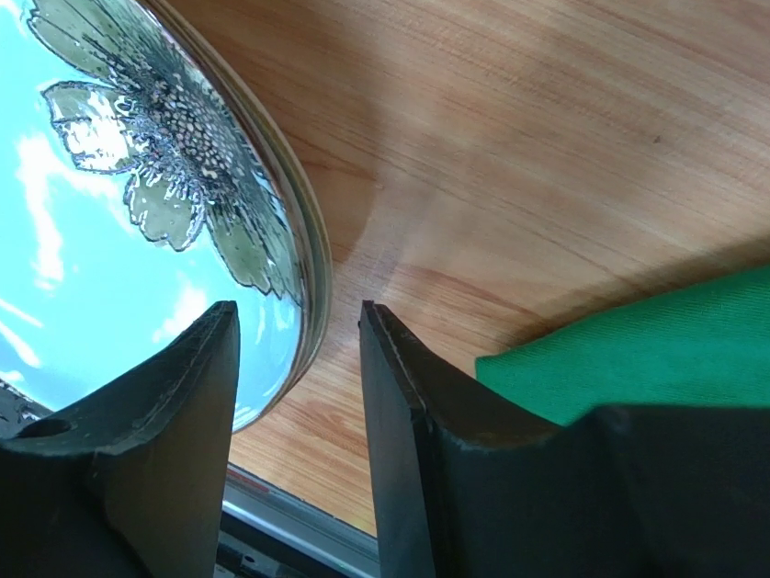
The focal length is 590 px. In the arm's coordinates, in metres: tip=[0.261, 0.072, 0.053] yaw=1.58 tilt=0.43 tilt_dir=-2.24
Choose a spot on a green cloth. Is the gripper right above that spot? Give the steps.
Green cloth: pixel (769, 337)
Spot straight below the gripper: (307, 292)
Error right in the picture ≈ 0.107 m
Error up in the picture ≈ 0.004 m
Picture right, in the arm's axes = (cos(yaw), sin(yaw)) = (cos(1.58), sin(1.58)) = (-0.009, 1.000)
Picture up, in the arm's axes = (-sin(yaw), cos(yaw)) = (-1.000, -0.009)
Move = error right × picture right + error up × picture up = 0.107 × (-0.009, 1.000) + 0.004 × (-1.000, -0.009) = (-0.005, 0.107) m
Goal = tip + move = (0.261, 0.072) + (-0.005, 0.107) = (0.256, 0.179) m
Length of the move = √((-0.005)² + 0.107²) = 0.107 m
Lined up (within 0.02 m)? 0.107 ≥ 0.02, so no
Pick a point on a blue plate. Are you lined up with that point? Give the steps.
Blue plate: pixel (50, 170)
Spot straight below the gripper: (307, 292)
Error right in the picture ≈ -0.091 m
Error up in the picture ≈ 0.014 m
Picture right, in the arm's axes = (cos(yaw), sin(yaw)) = (cos(1.58), sin(1.58)) = (-0.009, 1.000)
Picture up, in the arm's axes = (-sin(yaw), cos(yaw)) = (-1.000, -0.009)
Move = error right × picture right + error up × picture up = -0.091 × (-0.009, 1.000) + 0.014 × (-1.000, -0.009) = (-0.013, -0.091) m
Goal = tip + move = (0.261, 0.072) + (-0.013, -0.091) = (0.248, -0.019) m
Length of the move = √((-0.013)² + (-0.091)²) = 0.092 m
Lined up (within 0.02 m)? 0.092 ≥ 0.02, so no
